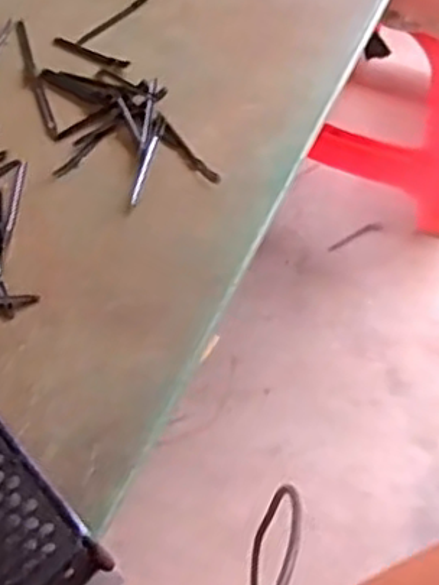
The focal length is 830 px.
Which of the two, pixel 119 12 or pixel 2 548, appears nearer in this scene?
pixel 2 548

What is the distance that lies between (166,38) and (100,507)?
436 mm

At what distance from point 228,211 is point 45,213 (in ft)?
0.494

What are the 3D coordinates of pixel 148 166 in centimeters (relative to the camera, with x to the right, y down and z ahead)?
(-5.9, -10.5, 68.3)

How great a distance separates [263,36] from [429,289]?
2.032 feet

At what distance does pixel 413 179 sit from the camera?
3.964ft

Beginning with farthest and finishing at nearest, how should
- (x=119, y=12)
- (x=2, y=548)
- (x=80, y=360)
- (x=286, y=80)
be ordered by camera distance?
(x=119, y=12), (x=286, y=80), (x=80, y=360), (x=2, y=548)

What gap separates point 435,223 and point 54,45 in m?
0.705

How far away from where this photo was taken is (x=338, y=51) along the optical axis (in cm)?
72.6

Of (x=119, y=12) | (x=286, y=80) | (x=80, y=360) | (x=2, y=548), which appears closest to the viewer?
(x=2, y=548)

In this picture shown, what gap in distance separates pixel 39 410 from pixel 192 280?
0.141 metres

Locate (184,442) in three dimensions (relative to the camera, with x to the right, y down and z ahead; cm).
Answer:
(-4.9, 19.6, 115.6)

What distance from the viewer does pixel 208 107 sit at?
2.357 ft

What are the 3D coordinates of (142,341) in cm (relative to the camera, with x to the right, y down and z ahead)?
(-5.5, 3.3, 60.1)

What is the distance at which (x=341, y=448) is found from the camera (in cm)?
112.7

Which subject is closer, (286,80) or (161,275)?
(161,275)

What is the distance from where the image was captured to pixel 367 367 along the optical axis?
3.951ft

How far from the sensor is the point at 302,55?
722 mm

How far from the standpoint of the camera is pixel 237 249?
63.3 centimetres

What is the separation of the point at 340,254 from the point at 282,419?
0.291m

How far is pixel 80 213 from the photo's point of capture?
0.671 metres

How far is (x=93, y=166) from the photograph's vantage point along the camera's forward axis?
69.6 centimetres
